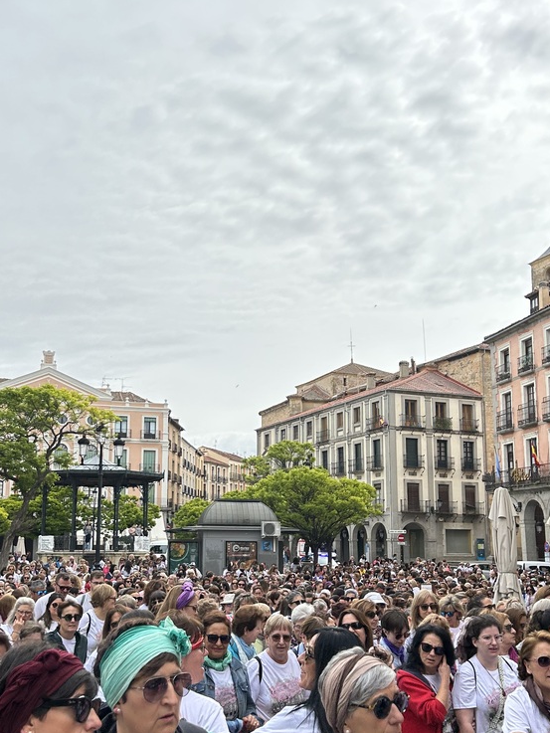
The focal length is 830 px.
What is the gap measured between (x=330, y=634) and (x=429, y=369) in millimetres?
64738

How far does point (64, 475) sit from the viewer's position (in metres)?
29.0

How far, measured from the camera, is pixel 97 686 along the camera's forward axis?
2.18 meters

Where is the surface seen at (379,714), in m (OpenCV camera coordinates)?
(0.32, 1.08, 2.55)

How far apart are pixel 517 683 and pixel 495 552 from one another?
12375mm

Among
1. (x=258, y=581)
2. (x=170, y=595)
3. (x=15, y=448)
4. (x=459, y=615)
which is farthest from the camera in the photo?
(x=15, y=448)

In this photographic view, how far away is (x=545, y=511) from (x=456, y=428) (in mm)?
19097

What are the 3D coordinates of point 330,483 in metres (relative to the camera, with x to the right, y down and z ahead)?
(3.69, 7.88, 55.50)

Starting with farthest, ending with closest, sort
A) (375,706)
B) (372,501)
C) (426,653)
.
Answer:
(372,501) → (426,653) → (375,706)

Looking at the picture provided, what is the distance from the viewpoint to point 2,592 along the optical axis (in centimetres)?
1132

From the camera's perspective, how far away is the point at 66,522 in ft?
166

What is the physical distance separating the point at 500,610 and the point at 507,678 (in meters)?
4.20

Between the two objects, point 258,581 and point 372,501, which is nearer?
point 258,581

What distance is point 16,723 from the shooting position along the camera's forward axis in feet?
6.37

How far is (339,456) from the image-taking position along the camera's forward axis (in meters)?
65.6

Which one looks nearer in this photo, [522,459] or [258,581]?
[258,581]

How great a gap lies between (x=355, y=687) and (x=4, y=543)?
4191 cm

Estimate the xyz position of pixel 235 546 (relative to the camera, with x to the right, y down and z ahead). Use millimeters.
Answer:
(-1308, 5923, 26988)

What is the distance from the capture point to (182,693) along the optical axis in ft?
9.98

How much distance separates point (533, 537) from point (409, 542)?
16.4 meters

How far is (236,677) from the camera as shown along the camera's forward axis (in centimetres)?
562

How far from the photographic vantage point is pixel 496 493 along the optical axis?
1877cm

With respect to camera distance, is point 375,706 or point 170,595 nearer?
point 375,706
